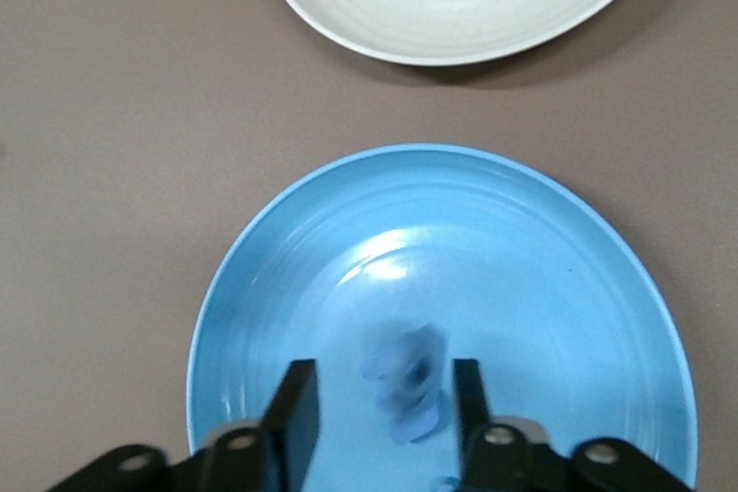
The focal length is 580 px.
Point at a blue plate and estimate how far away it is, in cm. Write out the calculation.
Location: (397, 239)
Edge pixels: (187, 374), (660, 296)
Apparent size = √((660 - 187)² + (374 - 296)²) = 479 px
Actual size ≈ 19.7 cm
Distance from the camera = focal length × actual size / apparent size = 580 × 19.7 / 479 = 23.9 cm
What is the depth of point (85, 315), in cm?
30.5
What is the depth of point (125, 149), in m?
0.315
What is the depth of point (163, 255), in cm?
29.7
